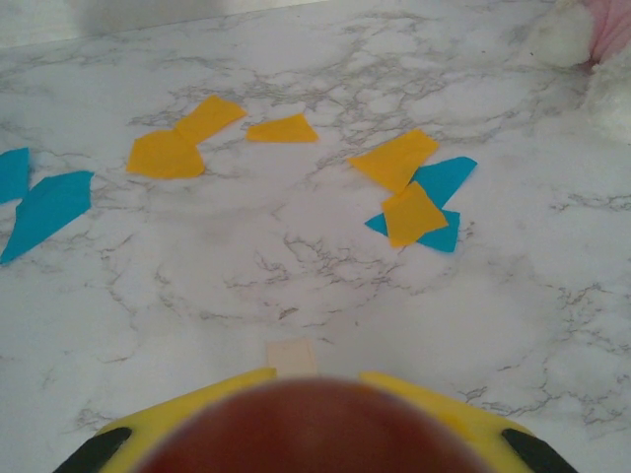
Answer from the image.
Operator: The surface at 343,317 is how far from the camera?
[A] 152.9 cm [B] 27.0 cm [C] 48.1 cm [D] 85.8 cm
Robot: B
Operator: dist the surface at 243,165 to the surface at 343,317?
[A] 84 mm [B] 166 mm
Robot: B
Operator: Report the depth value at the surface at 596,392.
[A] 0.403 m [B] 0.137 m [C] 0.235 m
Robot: C
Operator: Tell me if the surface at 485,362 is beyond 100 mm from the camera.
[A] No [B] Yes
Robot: B
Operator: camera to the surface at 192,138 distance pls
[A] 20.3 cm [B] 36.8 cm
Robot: B
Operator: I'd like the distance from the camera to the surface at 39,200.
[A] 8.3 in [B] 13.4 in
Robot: B
